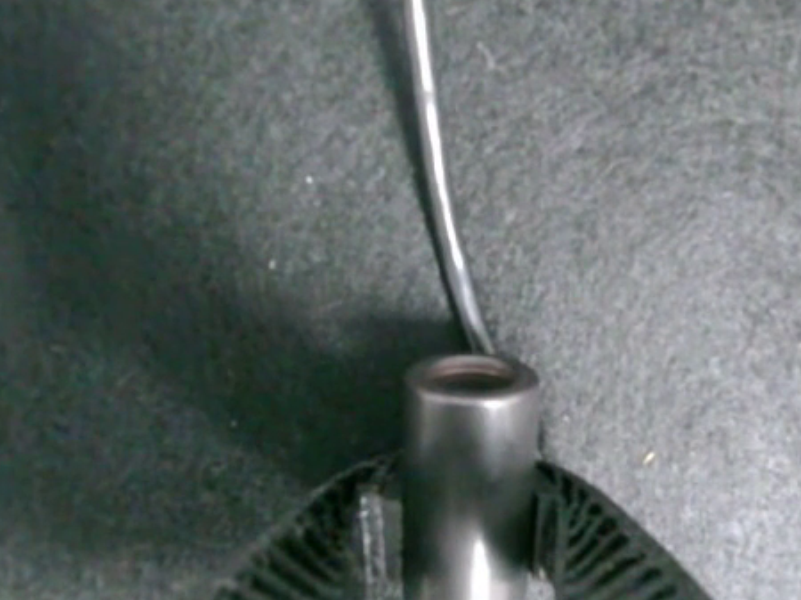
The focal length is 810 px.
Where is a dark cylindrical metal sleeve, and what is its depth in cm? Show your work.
Position in the image: (470, 403)
Edges: (404, 491), (531, 495)
Apparent size = √((531 − 404)² + (495 − 491)²) = 127 px
Physical size ≈ 1.7 cm
Depth = focal length × physical size / apparent size = 810 × 1.7 / 127 = 10.8 cm
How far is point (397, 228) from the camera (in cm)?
12.3
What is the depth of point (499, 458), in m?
0.10
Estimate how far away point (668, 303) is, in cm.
12.7
